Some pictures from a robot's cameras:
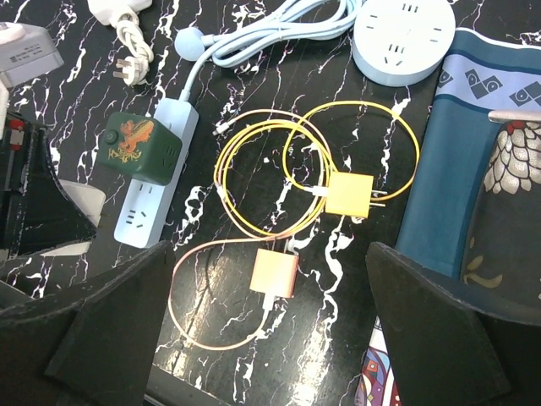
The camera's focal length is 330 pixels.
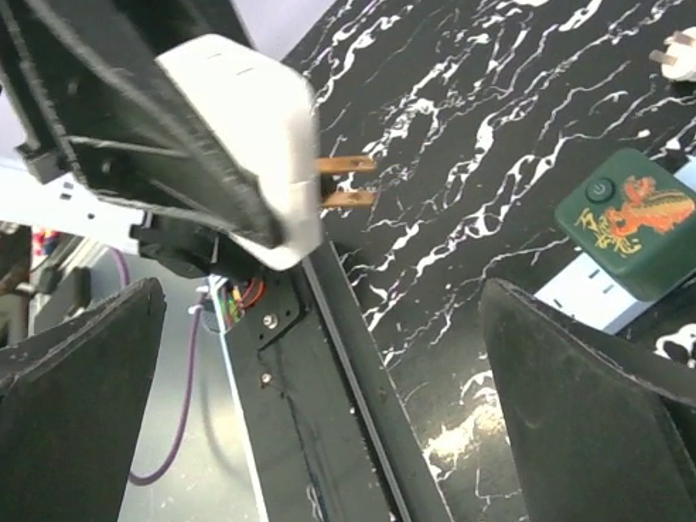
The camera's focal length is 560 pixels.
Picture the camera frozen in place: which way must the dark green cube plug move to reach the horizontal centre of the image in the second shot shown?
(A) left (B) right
A
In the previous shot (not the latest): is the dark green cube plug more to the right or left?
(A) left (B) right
A
